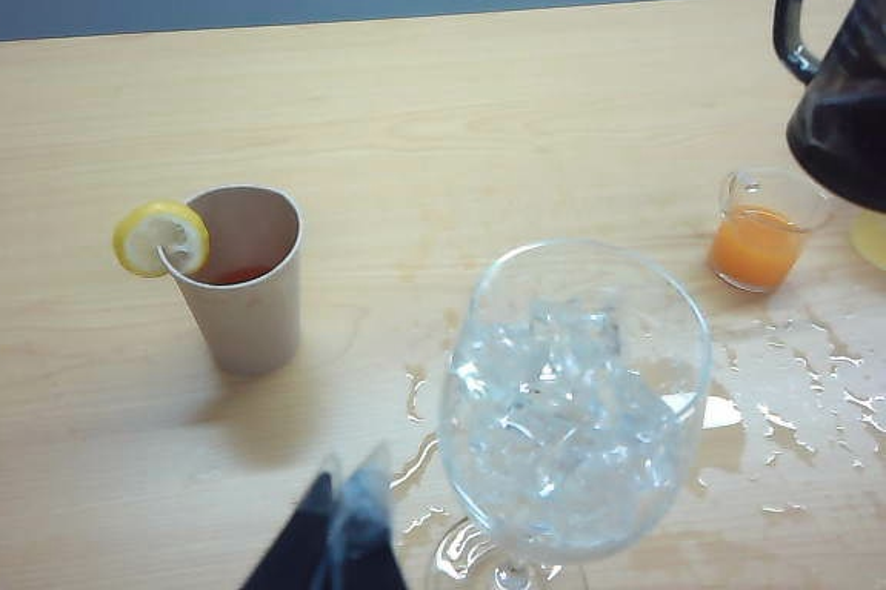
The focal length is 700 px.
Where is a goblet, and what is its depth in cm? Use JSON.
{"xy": [574, 414], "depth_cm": 39.2}
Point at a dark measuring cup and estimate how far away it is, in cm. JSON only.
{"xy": [840, 54], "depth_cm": 18.3}
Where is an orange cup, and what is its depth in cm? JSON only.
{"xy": [762, 229], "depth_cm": 44.0}
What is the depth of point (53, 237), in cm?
48.4
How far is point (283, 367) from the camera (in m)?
0.411
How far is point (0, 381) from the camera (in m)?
0.402
